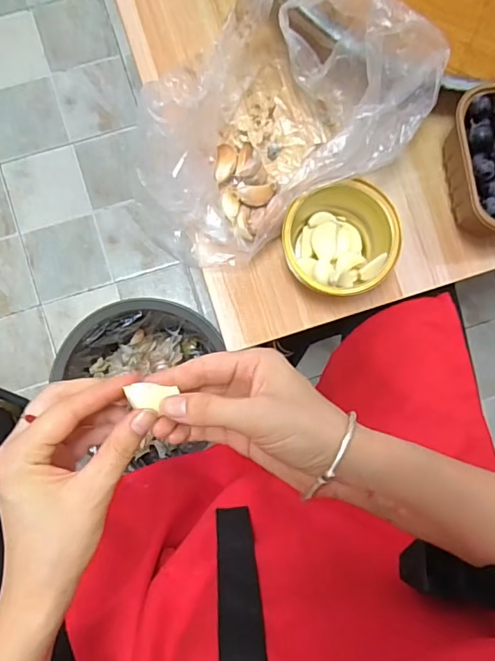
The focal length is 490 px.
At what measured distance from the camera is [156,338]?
0.794 meters

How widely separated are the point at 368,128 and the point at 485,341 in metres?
0.741

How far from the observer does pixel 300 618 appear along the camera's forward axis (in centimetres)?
33.6

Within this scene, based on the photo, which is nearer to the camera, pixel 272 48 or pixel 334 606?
pixel 334 606

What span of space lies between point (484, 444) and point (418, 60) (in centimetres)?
33.0

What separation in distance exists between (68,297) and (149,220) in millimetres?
630

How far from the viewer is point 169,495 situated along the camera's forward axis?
0.563 meters

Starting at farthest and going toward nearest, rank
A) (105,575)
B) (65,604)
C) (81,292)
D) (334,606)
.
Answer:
1. (81,292)
2. (105,575)
3. (334,606)
4. (65,604)

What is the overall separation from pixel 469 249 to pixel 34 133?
89.8 centimetres

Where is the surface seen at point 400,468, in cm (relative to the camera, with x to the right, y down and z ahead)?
(8.0, 7.3, 25.6)

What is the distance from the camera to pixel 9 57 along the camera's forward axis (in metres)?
1.031

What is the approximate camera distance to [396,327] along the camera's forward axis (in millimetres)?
463

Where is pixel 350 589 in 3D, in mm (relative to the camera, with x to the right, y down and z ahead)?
(72, 181, 335)

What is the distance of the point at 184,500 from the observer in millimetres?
545

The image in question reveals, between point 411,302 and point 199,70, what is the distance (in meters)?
0.280

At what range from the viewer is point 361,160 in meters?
0.405

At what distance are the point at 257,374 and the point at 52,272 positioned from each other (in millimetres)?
816

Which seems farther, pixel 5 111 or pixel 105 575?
pixel 5 111

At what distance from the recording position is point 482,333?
1.018m

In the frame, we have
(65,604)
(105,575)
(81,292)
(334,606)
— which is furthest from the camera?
(81,292)

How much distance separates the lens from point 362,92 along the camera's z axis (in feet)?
1.373

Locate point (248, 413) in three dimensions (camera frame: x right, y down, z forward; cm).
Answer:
(0.0, 4.4, 25.4)

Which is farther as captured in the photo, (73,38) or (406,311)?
(73,38)
